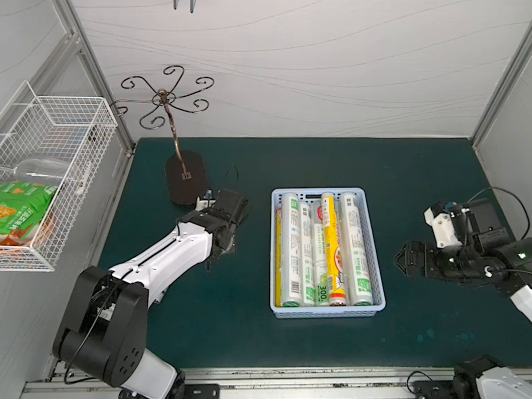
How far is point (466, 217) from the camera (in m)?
0.585
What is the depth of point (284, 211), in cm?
97.1
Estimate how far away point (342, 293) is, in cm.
83.0
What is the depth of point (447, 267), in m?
0.640
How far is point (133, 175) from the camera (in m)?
1.149
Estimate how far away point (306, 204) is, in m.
1.029
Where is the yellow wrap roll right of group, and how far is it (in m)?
(278, 211), 1.019 m
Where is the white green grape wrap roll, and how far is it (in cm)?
(308, 212), 100.8 cm
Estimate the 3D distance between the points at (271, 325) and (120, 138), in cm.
77.9
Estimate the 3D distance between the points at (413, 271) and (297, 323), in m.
0.320
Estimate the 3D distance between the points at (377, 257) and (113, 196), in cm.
82.2
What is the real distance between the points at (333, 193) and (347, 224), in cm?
11.0
